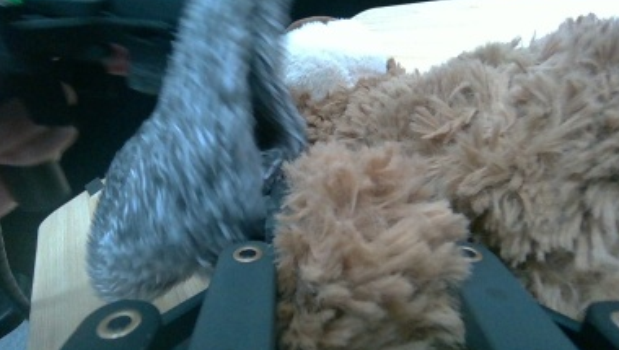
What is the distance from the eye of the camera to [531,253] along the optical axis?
0.257 feet

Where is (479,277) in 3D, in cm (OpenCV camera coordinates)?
(3.2, 2.0, 6.7)

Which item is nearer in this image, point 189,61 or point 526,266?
point 526,266

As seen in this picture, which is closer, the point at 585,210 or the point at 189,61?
the point at 585,210

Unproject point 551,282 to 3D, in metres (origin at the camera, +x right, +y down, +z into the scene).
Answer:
(0.053, 0.024, 0.077)

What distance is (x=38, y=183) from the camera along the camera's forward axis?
0.169 meters

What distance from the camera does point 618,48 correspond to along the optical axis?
8.0 centimetres

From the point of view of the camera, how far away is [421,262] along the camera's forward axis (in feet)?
0.217

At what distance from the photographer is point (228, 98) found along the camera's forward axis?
11.1 centimetres

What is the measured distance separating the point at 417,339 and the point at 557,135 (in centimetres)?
5.5

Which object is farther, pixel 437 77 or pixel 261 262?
pixel 437 77

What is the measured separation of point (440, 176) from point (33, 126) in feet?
0.526

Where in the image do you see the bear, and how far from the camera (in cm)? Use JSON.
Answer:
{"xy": [368, 259], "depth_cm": 6.7}

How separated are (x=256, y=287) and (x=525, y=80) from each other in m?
0.078

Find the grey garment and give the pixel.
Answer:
(189, 170)

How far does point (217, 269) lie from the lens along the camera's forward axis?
70 millimetres

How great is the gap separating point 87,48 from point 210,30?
1.58 inches

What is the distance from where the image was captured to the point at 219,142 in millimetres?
112

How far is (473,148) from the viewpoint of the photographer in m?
0.083
